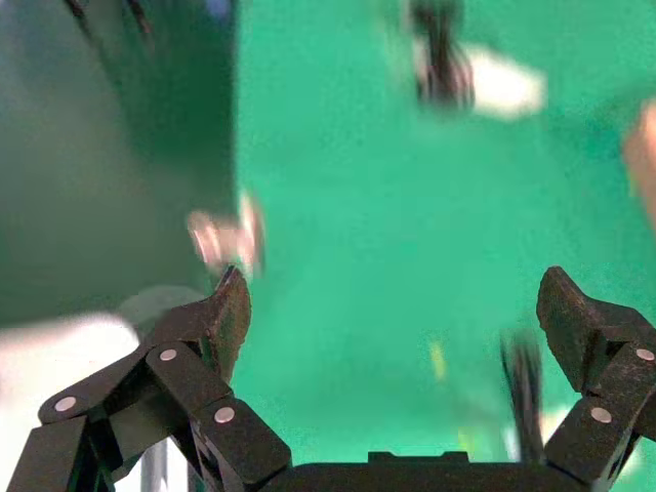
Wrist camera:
1. Now determine: point [351, 401] or point [579, 329], which is farther from the camera? Reply in plain English.
It's point [351, 401].
2. the camera and point [451, 166] less than 20 cm apart?
Nope
3. How far is point [544, 177] from me, looking through this camera? Reply in plain English.
Roughly 44.9 cm from the viewpoint.
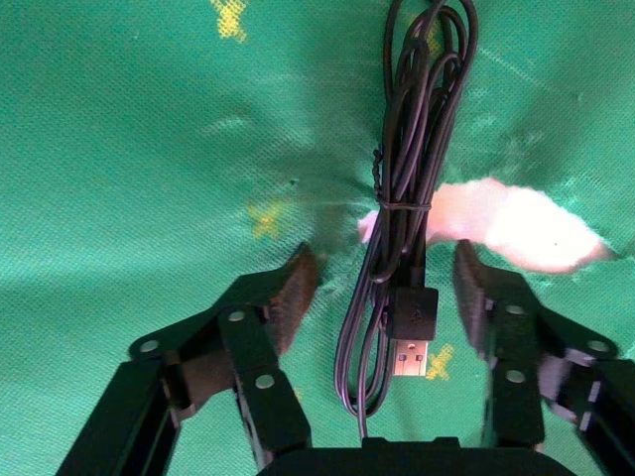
4. the camera and point [132, 19] less than 7 cm apart?
Nope
5. How far is point [148, 224] from me, looking through this camera? Reply in plain English.
Roughly 16.2 cm from the viewpoint.
